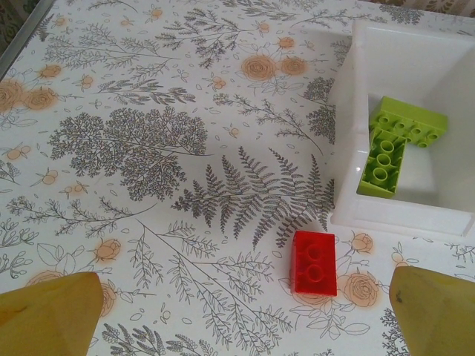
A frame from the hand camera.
- In image terms, is the needed movement of the red two-stud brick at [314, 259] to the left or to the right to align it with the gripper?
[A] right
[B] left
- [B] left
- Would moving the gripper left take it toward the lime green lego at [418, 124]?
[A] Yes
[B] No
- [B] No
- Which way, up or down in the image, would the red two-stud brick at [314, 259] have to slide to end up at the lime green lego at [418, 124]?
[A] up
[B] down
- [A] up
- Moving the gripper 20 centimeters ahead, are its fingertips carried past the red two-stud brick at [314, 259]?
[A] No
[B] Yes
- [B] Yes
